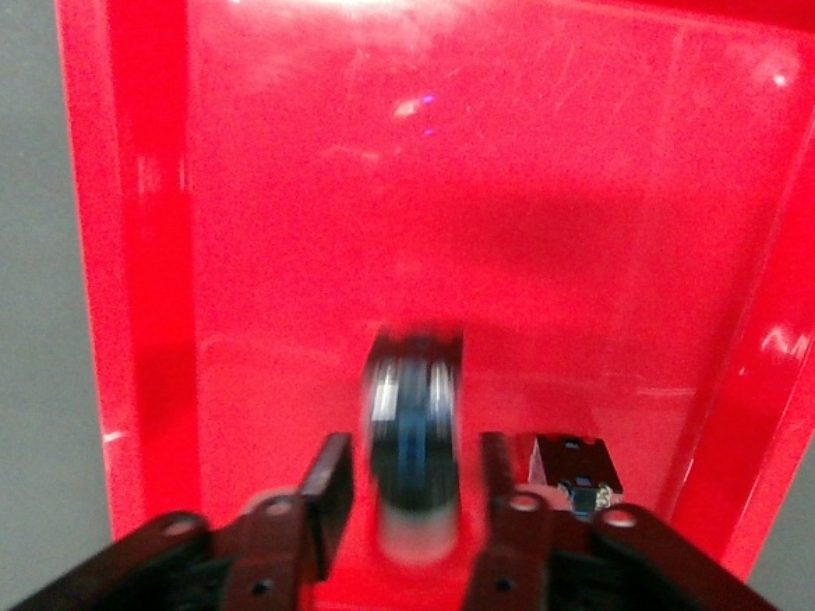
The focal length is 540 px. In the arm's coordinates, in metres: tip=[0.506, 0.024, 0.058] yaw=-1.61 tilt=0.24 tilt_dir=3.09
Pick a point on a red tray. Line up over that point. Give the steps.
Red tray: at (593, 156)
Spot straight below the gripper: (416, 486)
Offset right in the image ≈ 0.062 m
Offset up in the image ≈ 0.092 m
Image right, in the arm's axes = (cos(yaw), sin(yaw)) = (cos(-1.61), sin(-1.61)) = (-0.039, -0.999)
Image up, in the arm's axes = (-sin(yaw), cos(yaw)) = (0.999, -0.039)
Move = offset right × image right + offset up × image up = 0.062 × (-0.039, -0.999) + 0.092 × (0.999, -0.039) = (0.089, -0.066) m
Goal = tip + move = (0.506, 0.024) + (0.089, -0.066) = (0.595, -0.042) m
Distance to move = √(0.089² + (-0.066)²) = 0.111 m
Lined up already (within 0.02 m)? 0.111 ≥ 0.02, so no
